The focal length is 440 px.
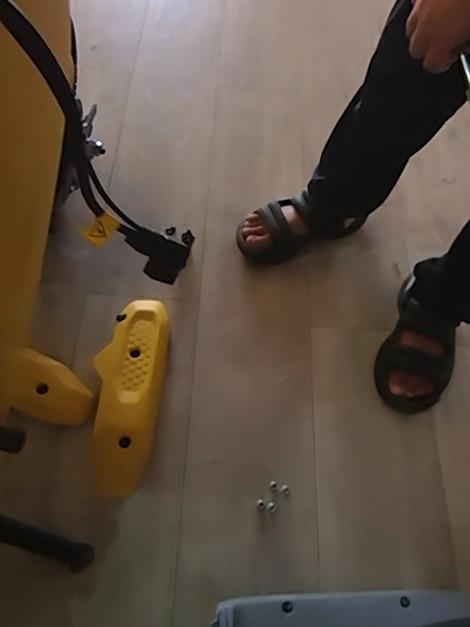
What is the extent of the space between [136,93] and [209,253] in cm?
46.2

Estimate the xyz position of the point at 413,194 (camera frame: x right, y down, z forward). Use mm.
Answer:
(375, -249, 918)

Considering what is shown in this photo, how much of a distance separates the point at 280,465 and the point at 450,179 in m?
0.71

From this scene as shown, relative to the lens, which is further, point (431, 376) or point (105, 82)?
point (105, 82)

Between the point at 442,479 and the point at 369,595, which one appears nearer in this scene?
the point at 369,595

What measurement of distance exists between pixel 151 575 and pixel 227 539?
0.11 meters

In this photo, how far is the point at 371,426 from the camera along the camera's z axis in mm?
694

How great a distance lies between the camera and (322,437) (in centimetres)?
68.3

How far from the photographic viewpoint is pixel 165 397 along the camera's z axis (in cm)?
69.6

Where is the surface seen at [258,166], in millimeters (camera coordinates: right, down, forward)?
(51, -313, 937)

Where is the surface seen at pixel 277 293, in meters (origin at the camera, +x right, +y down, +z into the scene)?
(0.076, -0.036, 0.788)

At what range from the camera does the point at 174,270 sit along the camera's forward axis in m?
0.38

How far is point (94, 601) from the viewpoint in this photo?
22.50 inches

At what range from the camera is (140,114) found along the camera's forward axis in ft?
3.16

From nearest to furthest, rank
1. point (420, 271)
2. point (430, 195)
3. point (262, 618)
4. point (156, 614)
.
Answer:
point (262, 618) → point (156, 614) → point (420, 271) → point (430, 195)

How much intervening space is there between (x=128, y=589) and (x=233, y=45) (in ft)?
3.83

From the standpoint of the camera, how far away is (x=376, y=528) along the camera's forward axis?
619mm

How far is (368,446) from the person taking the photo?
2.225 feet

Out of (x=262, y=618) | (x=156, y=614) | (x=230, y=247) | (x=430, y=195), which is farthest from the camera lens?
(x=430, y=195)

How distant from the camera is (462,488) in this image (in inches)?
26.35

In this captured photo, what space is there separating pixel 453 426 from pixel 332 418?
0.643ft

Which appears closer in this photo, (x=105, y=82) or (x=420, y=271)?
(x=420, y=271)

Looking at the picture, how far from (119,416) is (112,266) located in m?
0.28
